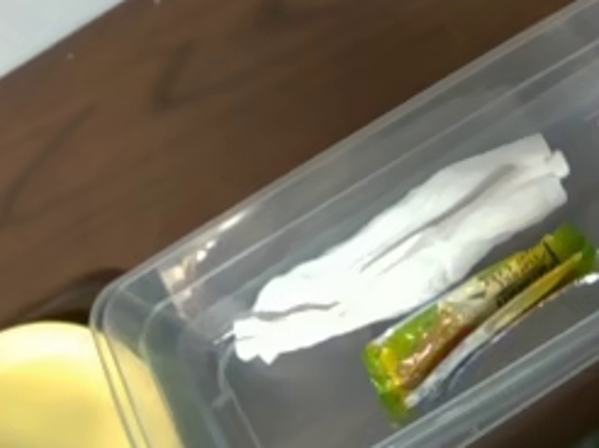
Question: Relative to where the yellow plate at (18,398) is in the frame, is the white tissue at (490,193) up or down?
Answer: up

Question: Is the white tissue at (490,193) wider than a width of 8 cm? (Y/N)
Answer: N

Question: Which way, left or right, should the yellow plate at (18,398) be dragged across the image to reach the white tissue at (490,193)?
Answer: right

